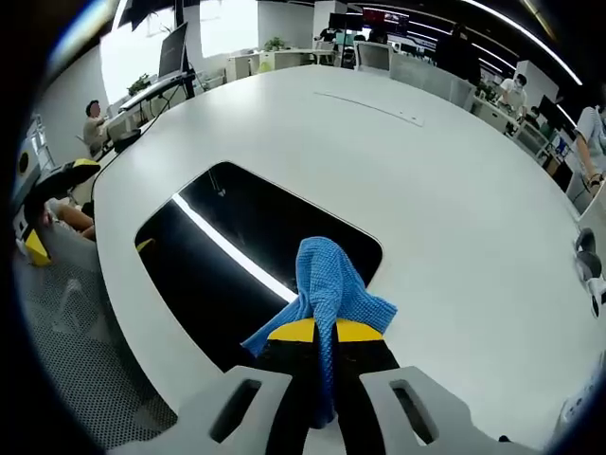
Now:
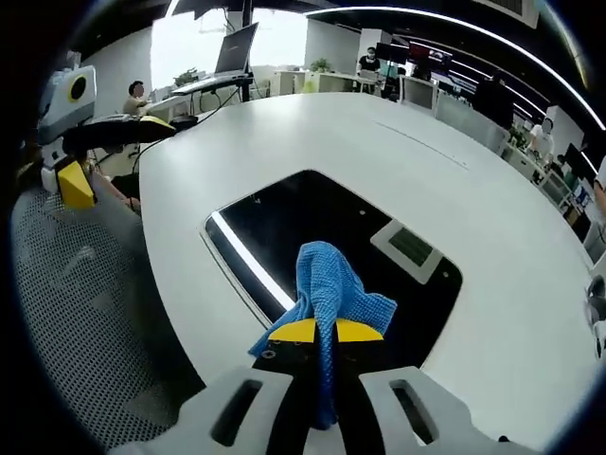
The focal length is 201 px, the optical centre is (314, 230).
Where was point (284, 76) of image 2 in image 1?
[239, 61]
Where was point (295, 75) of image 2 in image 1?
[250, 58]
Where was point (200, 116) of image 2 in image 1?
[143, 127]
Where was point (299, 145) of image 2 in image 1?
[223, 137]
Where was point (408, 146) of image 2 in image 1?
[346, 111]
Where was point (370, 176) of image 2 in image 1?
[288, 155]
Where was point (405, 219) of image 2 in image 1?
[321, 196]
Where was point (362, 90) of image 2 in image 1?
[319, 62]
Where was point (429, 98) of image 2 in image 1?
[386, 59]
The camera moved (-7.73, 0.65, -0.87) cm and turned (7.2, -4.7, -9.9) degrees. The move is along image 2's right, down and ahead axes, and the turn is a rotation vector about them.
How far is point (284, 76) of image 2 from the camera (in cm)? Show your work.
Match in image 1: (239, 61)
Lens distortion: too large to triangulate
Depth by eye ≈ 349.2 cm
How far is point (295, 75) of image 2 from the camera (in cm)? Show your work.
Match in image 1: (250, 58)
Lens distortion: too large to triangulate
Depth by eye ≈ 350.7 cm
